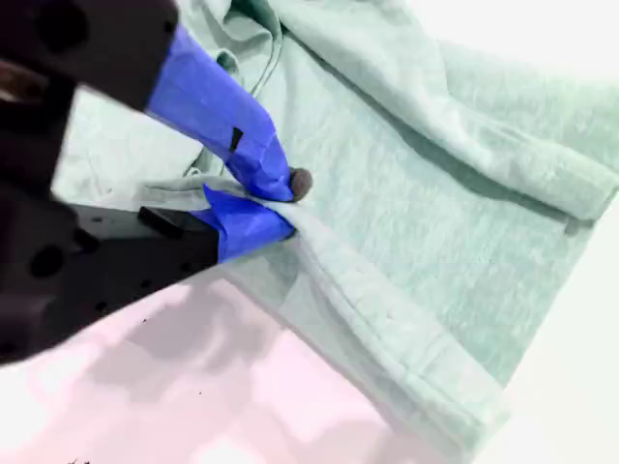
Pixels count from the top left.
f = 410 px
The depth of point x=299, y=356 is 17 cm.
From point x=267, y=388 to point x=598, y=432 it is 11 cm.
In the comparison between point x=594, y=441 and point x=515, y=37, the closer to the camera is point x=594, y=441.
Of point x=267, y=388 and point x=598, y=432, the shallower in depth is point x=598, y=432.
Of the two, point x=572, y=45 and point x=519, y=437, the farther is point x=572, y=45.
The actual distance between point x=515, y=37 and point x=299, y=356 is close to 17 cm.
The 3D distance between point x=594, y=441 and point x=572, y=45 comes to 16 cm.
